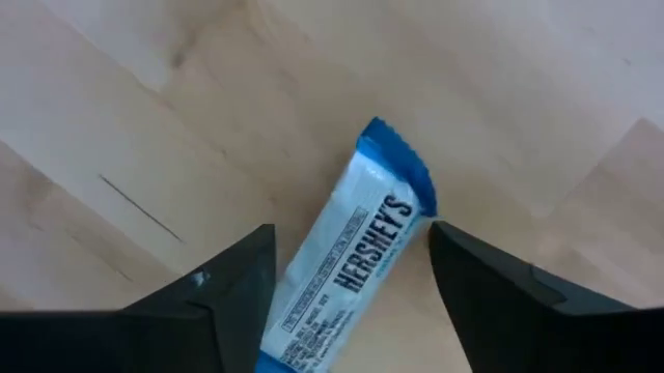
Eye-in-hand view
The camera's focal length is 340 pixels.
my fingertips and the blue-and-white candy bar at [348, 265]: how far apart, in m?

0.011 meters.

